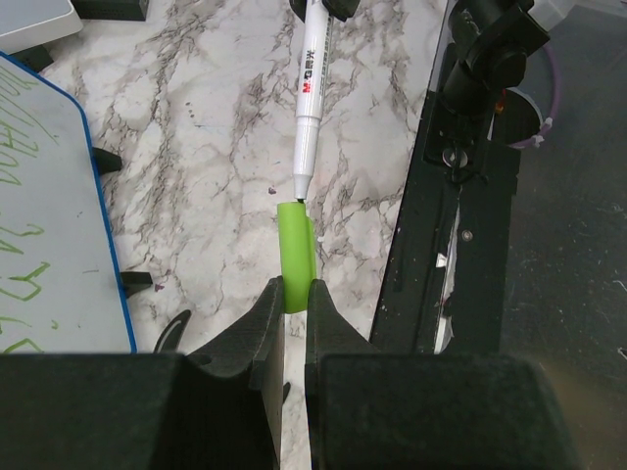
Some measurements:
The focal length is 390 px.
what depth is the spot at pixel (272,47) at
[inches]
Roughly 19.7 in from the viewpoint.
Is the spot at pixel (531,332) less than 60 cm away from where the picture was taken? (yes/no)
yes
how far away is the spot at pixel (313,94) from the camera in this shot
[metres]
About 0.136 m from the camera.
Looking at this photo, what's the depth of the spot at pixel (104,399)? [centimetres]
It's 3.2 cm away.
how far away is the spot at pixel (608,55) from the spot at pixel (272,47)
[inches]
It comes to 18.8 in.
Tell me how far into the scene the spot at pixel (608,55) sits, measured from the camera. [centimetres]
54.2 cm.
